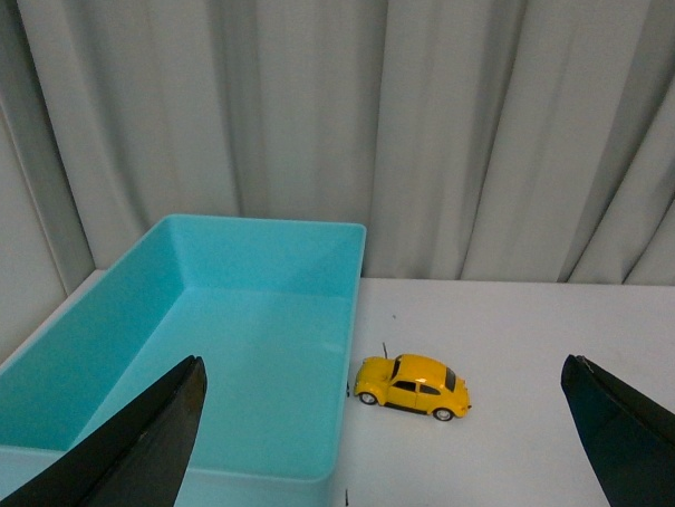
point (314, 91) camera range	18.5 inches
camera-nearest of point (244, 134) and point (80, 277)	Point (244, 134)
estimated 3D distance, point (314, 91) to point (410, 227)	7.8 inches
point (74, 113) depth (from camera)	19.4 inches
